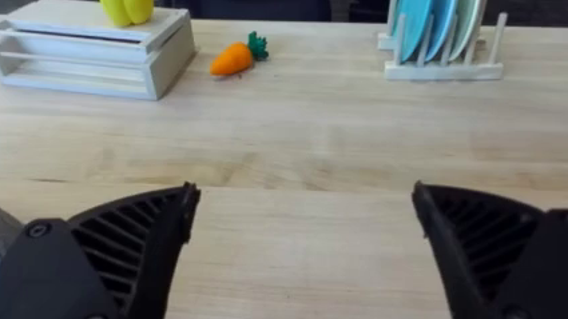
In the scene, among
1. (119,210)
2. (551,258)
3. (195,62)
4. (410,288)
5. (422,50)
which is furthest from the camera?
(195,62)

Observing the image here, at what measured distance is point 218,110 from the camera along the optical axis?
1.634 feet

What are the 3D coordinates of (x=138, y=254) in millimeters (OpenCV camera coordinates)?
(-42, 27, 144)

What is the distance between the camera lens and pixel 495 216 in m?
0.15

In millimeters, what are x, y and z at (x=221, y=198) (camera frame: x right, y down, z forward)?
(-51, 32, 406)

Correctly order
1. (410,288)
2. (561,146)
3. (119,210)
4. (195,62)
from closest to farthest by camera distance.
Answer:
(119,210), (410,288), (561,146), (195,62)

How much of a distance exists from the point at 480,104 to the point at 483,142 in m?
0.06

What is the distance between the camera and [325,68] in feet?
1.82

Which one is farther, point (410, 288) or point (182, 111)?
point (182, 111)

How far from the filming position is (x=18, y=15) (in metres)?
0.54

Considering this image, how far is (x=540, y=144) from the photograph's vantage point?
44.7 centimetres

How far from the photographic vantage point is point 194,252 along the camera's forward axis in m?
0.36

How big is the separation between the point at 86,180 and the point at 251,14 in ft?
3.83

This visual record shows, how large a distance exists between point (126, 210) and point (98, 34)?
0.41m

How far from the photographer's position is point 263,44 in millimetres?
558

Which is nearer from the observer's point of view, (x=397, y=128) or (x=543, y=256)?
(x=543, y=256)

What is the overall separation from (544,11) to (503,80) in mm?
2473

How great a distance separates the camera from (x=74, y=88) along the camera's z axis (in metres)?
0.53

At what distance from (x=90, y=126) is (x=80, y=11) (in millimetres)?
150

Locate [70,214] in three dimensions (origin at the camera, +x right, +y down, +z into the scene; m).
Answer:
(-0.171, 0.044, 0.399)

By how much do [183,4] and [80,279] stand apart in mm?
1419

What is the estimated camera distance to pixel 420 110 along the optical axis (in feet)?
1.61

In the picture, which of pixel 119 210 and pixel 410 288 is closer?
pixel 119 210
